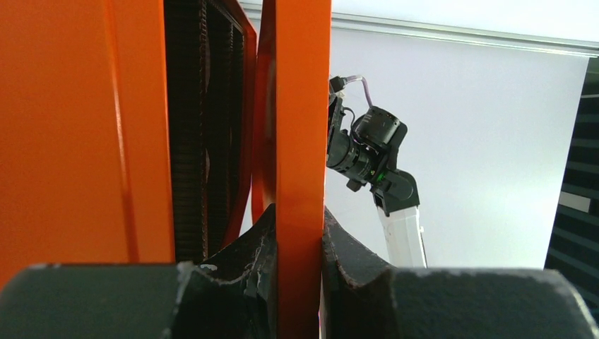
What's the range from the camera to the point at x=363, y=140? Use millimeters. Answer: about 488 mm
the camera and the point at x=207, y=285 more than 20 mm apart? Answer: yes
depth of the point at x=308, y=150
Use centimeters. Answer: about 9.3 cm
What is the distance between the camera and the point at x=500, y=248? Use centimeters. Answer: about 91.0 cm
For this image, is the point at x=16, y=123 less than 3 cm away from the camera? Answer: no
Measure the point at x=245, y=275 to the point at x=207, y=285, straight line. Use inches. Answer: about 1.1 in
